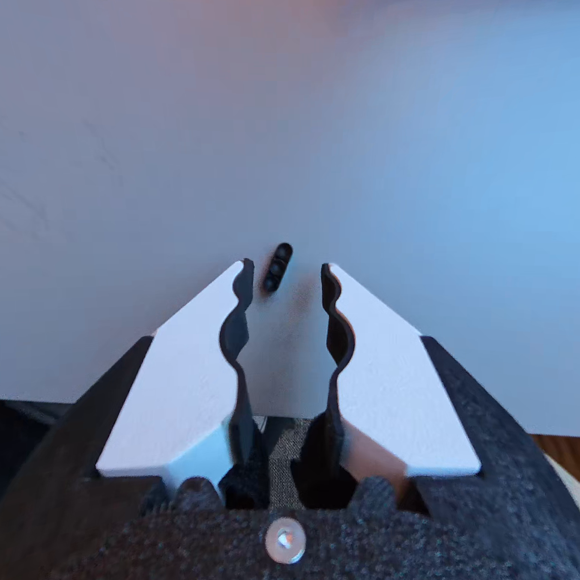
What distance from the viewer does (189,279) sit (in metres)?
0.17

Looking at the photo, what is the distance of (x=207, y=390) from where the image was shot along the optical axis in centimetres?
7.7

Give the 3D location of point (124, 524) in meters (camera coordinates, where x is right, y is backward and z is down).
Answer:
(-0.026, -0.054, 0.037)

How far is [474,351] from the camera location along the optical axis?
0.16 metres

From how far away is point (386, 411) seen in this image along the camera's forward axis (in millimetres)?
72

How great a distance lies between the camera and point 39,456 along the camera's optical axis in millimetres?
64

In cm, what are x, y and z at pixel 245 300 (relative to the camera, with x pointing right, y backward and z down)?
(-1.4, -10.9, 0.4)

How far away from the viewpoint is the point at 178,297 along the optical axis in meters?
0.17

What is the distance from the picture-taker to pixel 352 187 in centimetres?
15.6

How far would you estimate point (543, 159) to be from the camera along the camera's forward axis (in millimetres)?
149

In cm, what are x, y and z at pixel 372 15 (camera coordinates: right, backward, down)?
(3.4, -14.5, -11.2)

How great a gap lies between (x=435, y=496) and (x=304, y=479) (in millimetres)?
136

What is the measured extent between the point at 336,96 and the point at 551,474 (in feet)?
0.49

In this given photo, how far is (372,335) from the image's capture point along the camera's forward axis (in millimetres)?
94
